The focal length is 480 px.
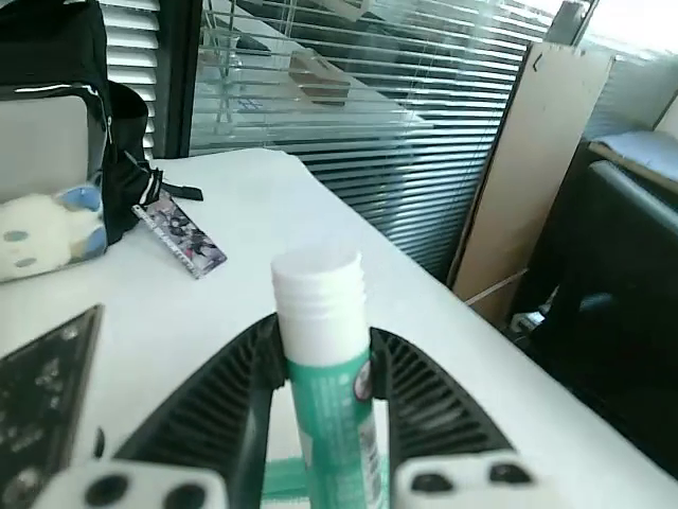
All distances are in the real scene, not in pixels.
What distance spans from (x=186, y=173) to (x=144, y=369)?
13.49 inches

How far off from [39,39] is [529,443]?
1.772 feet

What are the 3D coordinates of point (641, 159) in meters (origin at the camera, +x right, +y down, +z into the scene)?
(0.888, -0.291, 1.465)

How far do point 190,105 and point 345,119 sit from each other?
1.075 feet

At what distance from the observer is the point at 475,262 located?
4.289 ft

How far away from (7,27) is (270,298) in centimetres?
32.7

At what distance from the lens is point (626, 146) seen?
5.049 feet

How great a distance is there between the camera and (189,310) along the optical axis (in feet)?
1.52

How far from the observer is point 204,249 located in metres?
0.52

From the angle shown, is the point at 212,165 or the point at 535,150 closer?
the point at 212,165

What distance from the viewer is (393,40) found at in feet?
2.84

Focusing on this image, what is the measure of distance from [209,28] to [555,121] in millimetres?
906

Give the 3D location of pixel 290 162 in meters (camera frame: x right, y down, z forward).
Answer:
(-0.097, -0.149, 0.771)

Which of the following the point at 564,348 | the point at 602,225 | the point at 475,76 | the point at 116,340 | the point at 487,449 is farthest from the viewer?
the point at 475,76

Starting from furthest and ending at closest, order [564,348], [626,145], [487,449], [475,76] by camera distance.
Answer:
1. [626,145]
2. [475,76]
3. [564,348]
4. [487,449]

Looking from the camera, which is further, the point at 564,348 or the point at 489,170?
the point at 489,170

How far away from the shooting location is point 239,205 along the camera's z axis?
637 mm

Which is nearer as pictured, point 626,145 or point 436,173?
point 436,173

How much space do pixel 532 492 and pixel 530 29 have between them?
1.18m

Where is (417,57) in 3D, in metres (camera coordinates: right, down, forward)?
(0.129, -0.379, 0.923)

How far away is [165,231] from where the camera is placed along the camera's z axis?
19.87 inches

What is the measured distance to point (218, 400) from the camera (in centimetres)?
9.6

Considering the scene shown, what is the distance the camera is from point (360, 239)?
650 millimetres
